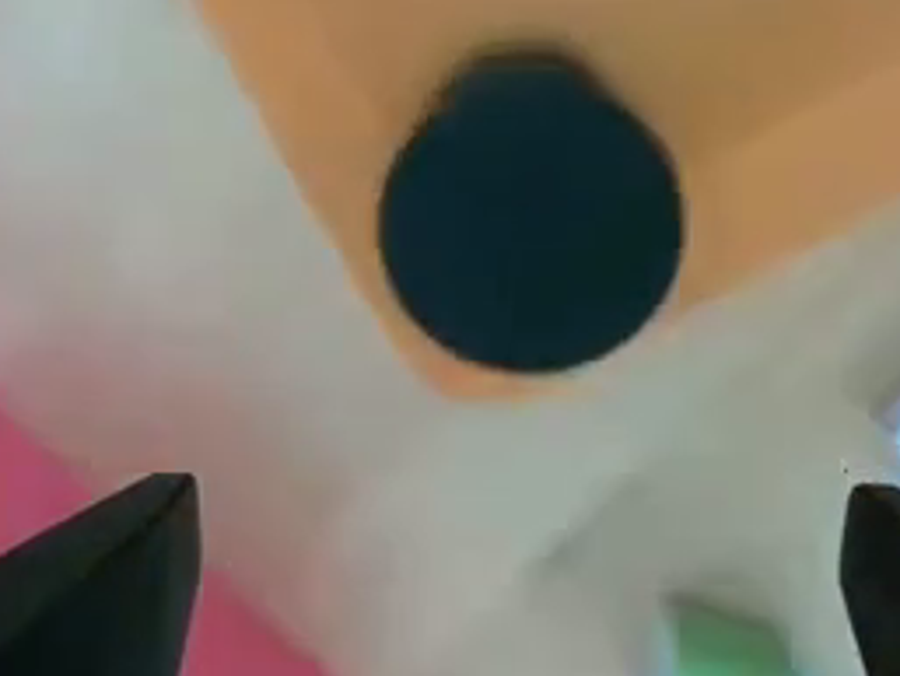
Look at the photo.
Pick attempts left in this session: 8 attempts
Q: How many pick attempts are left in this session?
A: 8 attempts
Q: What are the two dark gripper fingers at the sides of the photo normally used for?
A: Grasping and holding objects
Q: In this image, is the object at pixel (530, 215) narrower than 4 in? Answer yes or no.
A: Yes
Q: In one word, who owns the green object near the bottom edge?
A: Unknown
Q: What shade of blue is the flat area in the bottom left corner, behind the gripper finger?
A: It's pink, not blue.
